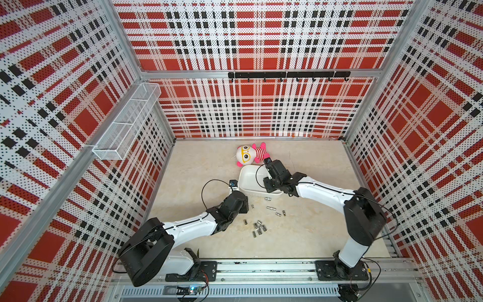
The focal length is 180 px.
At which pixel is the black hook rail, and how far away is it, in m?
(248, 75), 0.896 m
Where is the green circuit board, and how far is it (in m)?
(181, 290), 0.734 m
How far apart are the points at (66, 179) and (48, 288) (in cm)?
30.1
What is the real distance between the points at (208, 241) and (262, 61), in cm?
87.6
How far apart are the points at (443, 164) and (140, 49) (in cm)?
129.9
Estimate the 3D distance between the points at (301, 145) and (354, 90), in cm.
42.0
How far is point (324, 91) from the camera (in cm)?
102.6
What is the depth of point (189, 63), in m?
0.890
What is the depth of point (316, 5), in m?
0.723
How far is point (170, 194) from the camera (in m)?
0.987
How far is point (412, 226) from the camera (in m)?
0.775
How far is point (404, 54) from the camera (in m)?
0.811
